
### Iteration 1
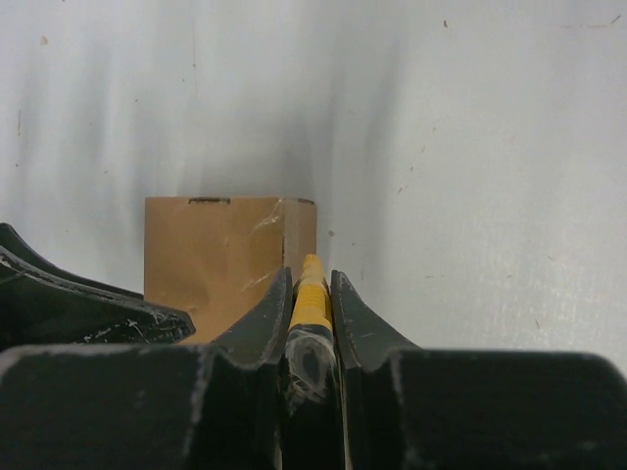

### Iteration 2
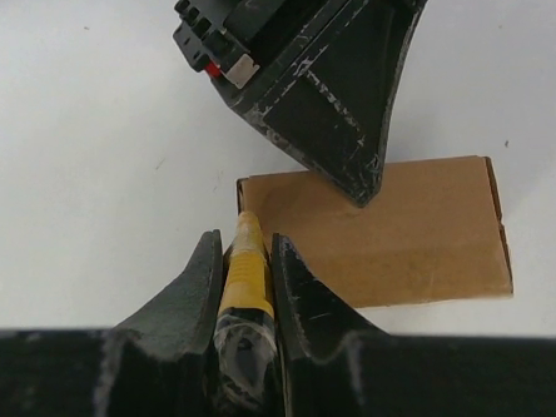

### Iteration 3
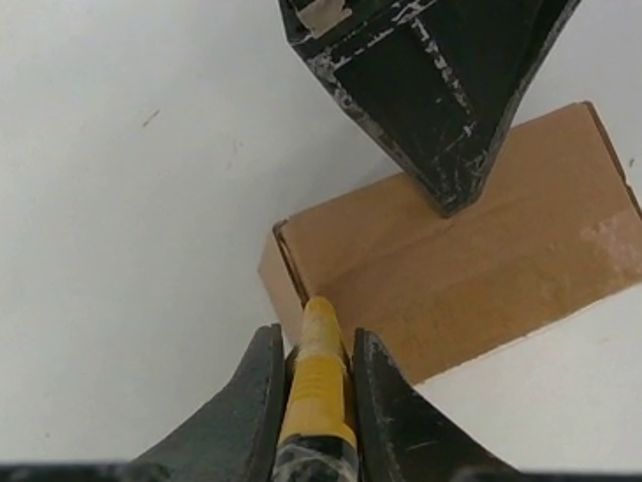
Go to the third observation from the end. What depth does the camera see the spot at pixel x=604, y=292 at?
The spot at pixel x=604, y=292 is at a depth of 8.8 inches.
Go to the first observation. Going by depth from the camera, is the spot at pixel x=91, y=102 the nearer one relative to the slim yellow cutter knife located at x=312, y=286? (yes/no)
no
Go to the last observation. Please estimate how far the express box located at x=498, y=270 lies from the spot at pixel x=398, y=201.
distance from the express box located at x=498, y=270 to the spot at pixel x=398, y=201 is roughly 1.5 inches
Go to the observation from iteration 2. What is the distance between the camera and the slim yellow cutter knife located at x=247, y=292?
The slim yellow cutter knife located at x=247, y=292 is at a depth of 3.9 inches.
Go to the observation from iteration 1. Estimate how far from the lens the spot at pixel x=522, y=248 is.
Measured from the camera, the spot at pixel x=522, y=248 is 9.4 inches away.
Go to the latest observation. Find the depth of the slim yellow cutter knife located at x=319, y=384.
The slim yellow cutter knife located at x=319, y=384 appears at a camera distance of 4.3 inches.
